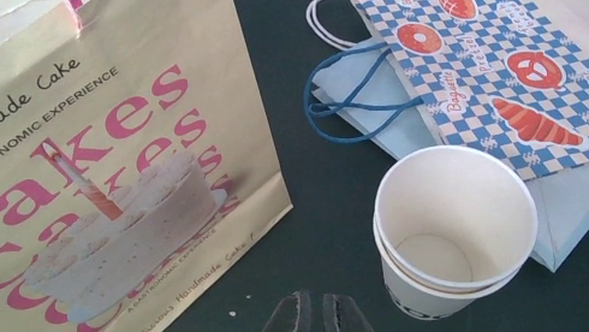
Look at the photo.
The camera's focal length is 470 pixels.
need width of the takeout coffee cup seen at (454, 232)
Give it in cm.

about 9 cm

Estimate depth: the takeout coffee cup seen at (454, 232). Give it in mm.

about 345 mm

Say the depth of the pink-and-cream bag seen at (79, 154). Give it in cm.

about 20 cm

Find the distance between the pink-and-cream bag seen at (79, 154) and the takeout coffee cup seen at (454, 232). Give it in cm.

about 26 cm

